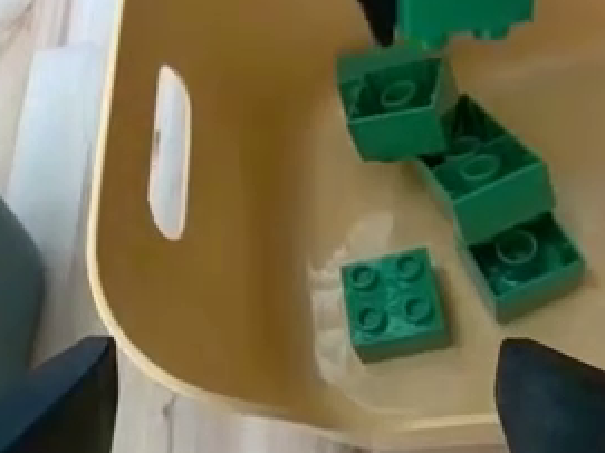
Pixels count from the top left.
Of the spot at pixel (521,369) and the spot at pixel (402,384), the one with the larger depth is the spot at pixel (402,384).
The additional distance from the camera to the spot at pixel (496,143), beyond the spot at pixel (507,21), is seven centimetres.
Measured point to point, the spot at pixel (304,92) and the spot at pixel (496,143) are nine centimetres apart.
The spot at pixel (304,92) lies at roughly thirty-one centimetres from the camera.
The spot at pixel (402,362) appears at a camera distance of twenty-six centimetres.
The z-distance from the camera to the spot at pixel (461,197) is twenty-four centimetres.
